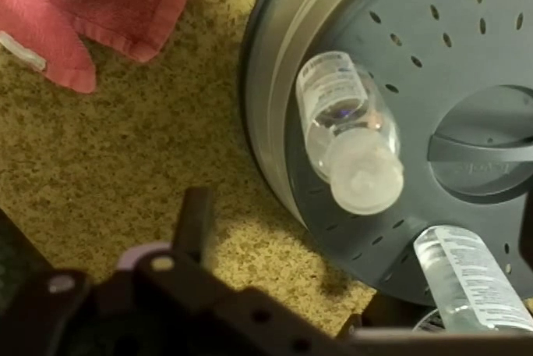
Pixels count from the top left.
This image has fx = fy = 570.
<question>To help someone find the cap at pixel x=364, y=165, should I tell them to look right of the grey disc in the image?</question>
<answer>No.</answer>
<question>If you sort the cap at pixel x=364, y=165 and the grey disc by x ascending, which is at index 0, the grey disc or the cap at pixel x=364, y=165?</question>
<answer>The cap.</answer>
